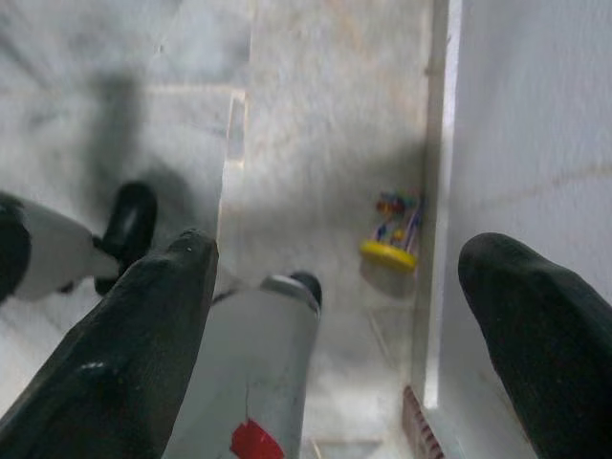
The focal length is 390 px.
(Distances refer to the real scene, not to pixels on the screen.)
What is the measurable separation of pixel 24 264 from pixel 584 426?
395mm

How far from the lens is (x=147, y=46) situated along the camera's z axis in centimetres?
63.3

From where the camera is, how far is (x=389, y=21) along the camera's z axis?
2.010 feet

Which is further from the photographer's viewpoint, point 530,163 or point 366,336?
point 366,336

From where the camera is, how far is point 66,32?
2.101ft

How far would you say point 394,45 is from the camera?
61.2 centimetres

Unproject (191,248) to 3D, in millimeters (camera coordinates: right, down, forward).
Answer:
(-26, 6, 88)

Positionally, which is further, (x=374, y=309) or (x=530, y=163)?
(x=374, y=309)

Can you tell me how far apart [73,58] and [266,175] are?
377 millimetres

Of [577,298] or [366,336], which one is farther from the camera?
[366,336]

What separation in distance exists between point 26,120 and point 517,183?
0.735 meters

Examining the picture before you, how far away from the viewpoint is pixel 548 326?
0.220 ft

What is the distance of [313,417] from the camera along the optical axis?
2.033ft

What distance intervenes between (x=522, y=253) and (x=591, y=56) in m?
0.255

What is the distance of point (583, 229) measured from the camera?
0.274 meters

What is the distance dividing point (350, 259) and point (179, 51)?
437 millimetres

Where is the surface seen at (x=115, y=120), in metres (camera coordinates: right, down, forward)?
(-0.314, -0.170, 0.636)

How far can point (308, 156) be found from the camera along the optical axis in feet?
2.029

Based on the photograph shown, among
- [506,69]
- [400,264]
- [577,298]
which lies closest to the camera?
[577,298]

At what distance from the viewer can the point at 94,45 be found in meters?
0.638

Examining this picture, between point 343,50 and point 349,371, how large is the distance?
1.678ft

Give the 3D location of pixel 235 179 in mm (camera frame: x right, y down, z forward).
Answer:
(-113, -71, 625)

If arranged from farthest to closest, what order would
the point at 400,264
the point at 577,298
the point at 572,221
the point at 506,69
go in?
the point at 400,264 > the point at 506,69 > the point at 572,221 > the point at 577,298
